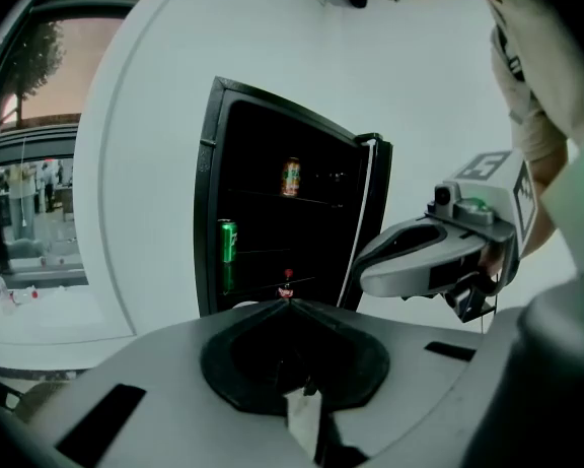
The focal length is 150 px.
- Identify the one closer to the camera: the spot at (383,246) or the spot @ (227,240).
- the spot at (383,246)
- Is the spot at (391,106) further back in the scene than the spot @ (290,177)? Return a boolean.
- true
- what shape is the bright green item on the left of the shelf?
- It's an upright cylinder.
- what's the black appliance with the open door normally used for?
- It's a fridge, used for keeping drinks and food cold.
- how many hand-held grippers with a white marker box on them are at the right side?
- Just one.
- How far away from the viewer does the spot at (185,121) sit?
- 37.2 cm
